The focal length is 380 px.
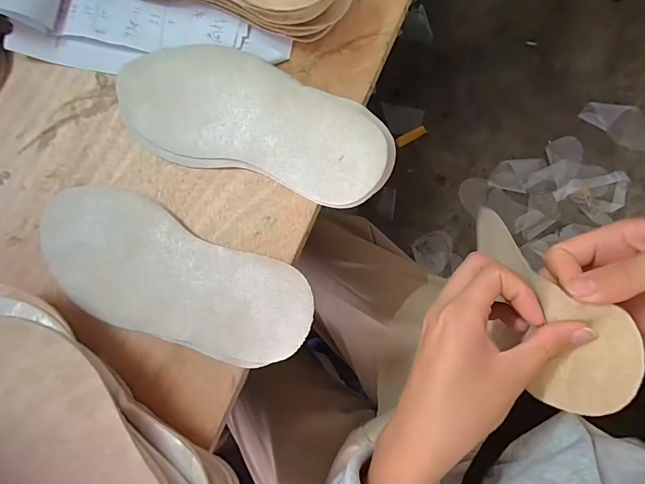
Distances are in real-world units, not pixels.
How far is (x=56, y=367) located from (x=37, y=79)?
0.26 metres

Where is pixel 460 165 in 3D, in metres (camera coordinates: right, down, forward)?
(0.353, -0.196, 0.937)

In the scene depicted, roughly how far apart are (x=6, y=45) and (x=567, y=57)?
3.609 feet

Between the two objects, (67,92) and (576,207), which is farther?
(576,207)

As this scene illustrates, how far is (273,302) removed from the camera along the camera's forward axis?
0.970 feet

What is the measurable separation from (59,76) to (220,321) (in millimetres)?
273

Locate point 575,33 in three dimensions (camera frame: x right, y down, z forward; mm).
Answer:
(658, -540, 921)

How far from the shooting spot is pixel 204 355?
306mm

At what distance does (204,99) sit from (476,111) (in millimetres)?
806

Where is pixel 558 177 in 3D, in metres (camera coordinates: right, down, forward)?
(0.581, -0.157, 0.877)

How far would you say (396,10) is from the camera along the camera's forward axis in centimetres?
31.5

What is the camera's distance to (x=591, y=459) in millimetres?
248

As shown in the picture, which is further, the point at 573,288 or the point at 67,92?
the point at 67,92

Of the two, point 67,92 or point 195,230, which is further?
point 67,92

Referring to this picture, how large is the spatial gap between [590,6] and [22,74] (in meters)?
1.21

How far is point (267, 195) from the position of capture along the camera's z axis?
31.9 centimetres

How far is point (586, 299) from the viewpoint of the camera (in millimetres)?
195

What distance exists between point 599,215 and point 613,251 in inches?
31.54

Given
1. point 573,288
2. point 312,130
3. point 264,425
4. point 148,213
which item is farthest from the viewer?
point 264,425

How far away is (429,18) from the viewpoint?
100.3 cm

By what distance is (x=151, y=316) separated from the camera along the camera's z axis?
1.050ft

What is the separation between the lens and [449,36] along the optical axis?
3.126 feet

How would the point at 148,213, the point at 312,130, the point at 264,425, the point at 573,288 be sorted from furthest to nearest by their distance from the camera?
the point at 264,425
the point at 148,213
the point at 312,130
the point at 573,288
